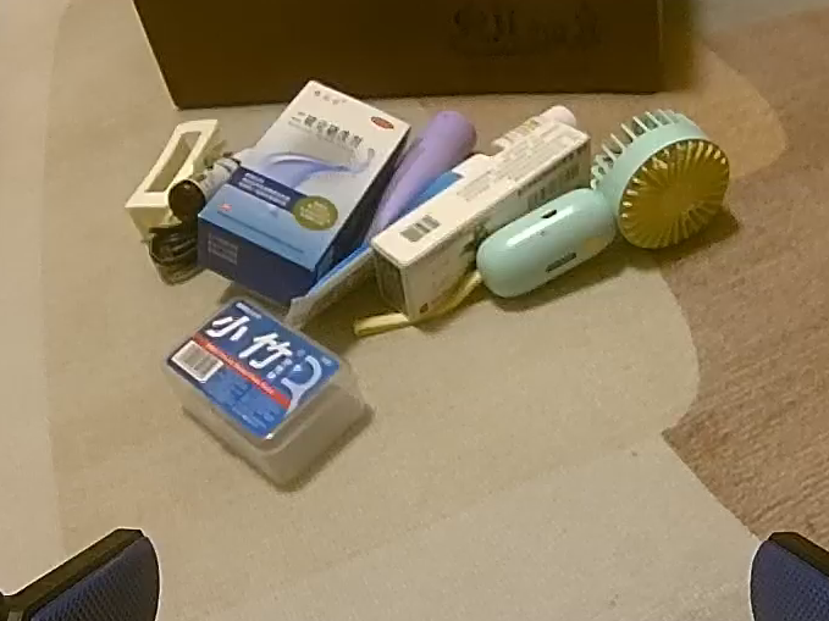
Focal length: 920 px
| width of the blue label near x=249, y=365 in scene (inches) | 1.9 |
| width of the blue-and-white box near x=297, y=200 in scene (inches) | 2.8 |
